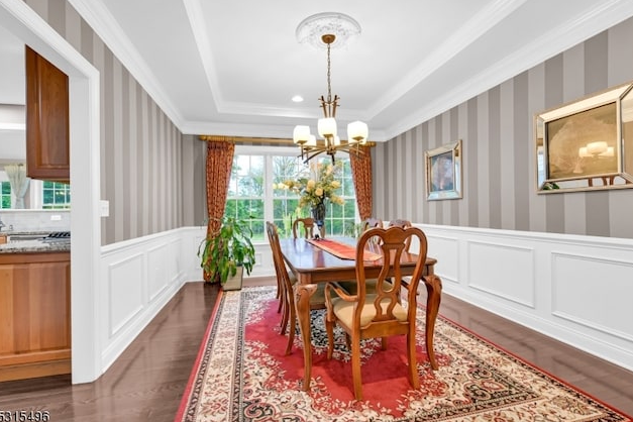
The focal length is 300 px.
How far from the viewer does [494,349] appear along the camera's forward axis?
237cm

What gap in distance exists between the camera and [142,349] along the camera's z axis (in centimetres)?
248

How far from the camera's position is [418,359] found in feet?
7.34

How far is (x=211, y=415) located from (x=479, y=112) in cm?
380

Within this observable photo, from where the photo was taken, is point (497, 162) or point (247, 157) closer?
point (497, 162)

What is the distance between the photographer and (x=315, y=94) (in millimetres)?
4135

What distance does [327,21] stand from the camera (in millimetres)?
2570

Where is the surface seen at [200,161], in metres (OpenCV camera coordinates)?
(-1.91, -0.82, 4.97)

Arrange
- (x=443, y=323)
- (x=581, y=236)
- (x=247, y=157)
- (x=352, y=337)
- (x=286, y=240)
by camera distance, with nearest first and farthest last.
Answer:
(x=352, y=337) → (x=581, y=236) → (x=443, y=323) → (x=286, y=240) → (x=247, y=157)

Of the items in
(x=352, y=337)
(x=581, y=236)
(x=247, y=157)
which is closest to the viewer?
(x=352, y=337)

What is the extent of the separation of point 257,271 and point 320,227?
2.36 meters

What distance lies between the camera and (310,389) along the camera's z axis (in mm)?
1889

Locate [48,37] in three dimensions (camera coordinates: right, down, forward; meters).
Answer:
(-1.48, -0.96, 1.67)

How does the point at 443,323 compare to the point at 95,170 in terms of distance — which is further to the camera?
the point at 443,323

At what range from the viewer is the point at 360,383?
1.78 meters

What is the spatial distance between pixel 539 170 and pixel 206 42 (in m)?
3.31

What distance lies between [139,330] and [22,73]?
3.11 meters

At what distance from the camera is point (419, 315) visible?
10.3ft

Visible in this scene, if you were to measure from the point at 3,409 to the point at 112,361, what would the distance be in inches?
23.5

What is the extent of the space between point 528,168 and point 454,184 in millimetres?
989

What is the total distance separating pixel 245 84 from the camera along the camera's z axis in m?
3.80

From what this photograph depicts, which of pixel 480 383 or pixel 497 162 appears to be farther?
pixel 497 162

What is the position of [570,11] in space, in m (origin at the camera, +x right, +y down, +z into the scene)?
(1.94, -1.52, 2.30)
